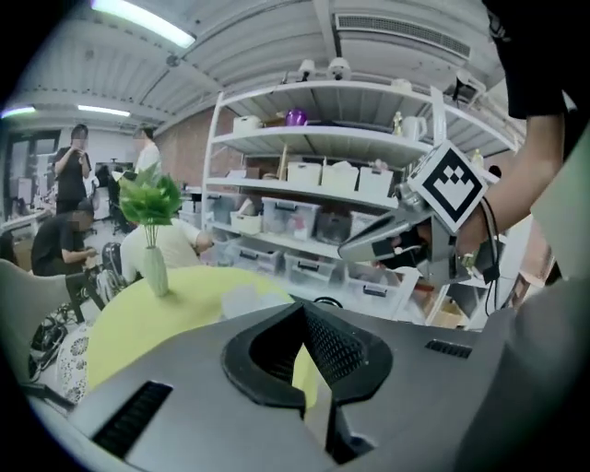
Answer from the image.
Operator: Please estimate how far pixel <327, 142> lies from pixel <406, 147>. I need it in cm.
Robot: I get 63.5cm.
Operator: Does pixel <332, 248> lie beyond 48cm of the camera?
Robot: Yep
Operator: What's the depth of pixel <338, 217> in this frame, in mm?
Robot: I'd estimate 1095mm.
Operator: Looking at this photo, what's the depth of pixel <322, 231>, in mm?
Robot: Looks like 1161mm.
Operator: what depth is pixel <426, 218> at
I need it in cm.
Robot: I'd say 11.6cm.
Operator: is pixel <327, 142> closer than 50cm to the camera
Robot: Nope
